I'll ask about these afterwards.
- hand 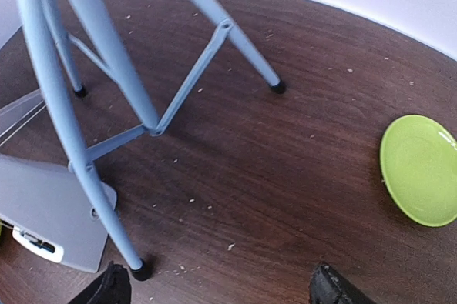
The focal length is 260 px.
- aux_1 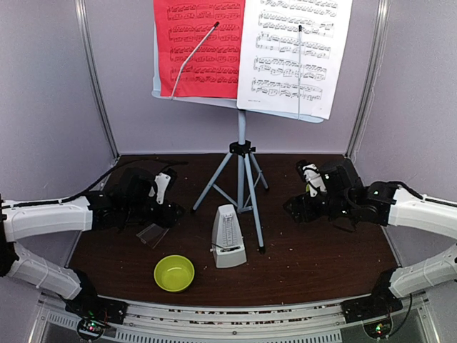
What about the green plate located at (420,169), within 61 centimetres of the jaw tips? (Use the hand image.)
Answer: yep
